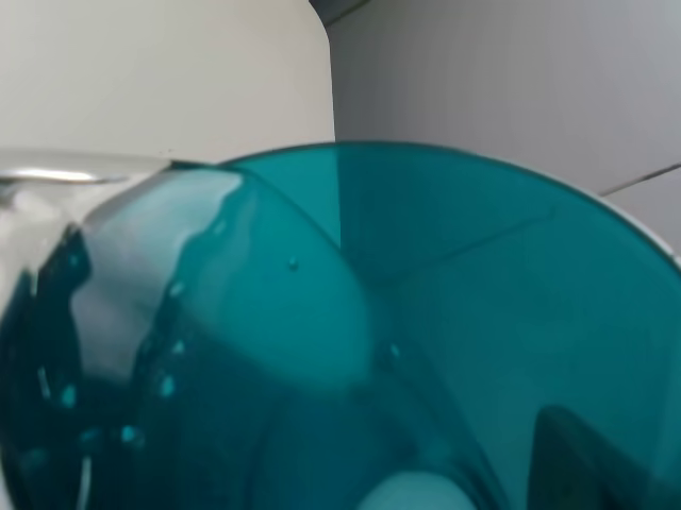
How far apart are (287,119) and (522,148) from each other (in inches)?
7.76

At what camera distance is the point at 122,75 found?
0.973 feet

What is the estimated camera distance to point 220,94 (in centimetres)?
36.3

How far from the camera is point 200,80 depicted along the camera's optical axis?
351mm

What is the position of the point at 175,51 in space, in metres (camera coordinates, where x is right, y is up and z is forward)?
(-0.087, 0.106, 0.339)

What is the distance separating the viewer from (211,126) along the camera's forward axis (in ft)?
1.130

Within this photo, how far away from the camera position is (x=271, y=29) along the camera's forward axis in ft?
1.467

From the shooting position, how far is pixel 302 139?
0.432 metres

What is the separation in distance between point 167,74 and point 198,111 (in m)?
0.023

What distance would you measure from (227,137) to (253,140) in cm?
2.6

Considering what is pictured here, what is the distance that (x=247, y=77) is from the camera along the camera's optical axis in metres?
0.396

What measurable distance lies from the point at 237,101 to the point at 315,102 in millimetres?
106

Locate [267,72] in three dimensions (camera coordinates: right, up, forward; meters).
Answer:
(-0.049, 0.119, 0.422)

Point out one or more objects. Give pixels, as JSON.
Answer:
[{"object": "teal cup", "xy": [351, 340]}]

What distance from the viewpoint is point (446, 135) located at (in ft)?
1.810
